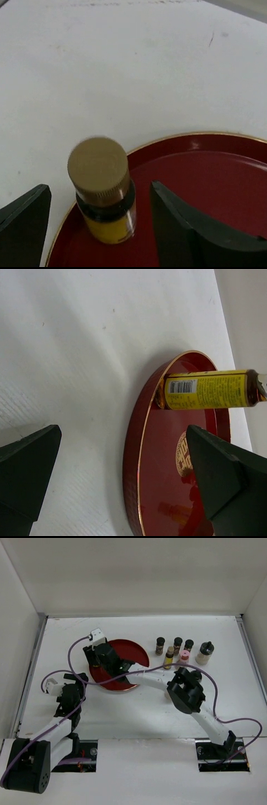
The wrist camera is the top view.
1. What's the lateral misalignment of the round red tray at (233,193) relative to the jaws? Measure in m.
right by 0.128
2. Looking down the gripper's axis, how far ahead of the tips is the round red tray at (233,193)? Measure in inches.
2.4
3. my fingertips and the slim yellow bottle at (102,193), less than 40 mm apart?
Yes
